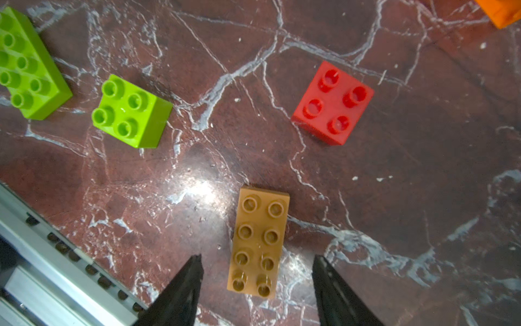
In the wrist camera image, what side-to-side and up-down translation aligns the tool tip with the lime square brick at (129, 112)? Left: 76mm, up: 63mm
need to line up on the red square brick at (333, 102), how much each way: Right: 41mm, up: 70mm
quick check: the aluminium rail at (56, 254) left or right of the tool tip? Left
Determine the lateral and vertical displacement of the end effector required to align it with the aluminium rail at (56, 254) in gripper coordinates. Left: 158mm, down: 38mm
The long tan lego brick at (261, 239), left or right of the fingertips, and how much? Right: 2mm
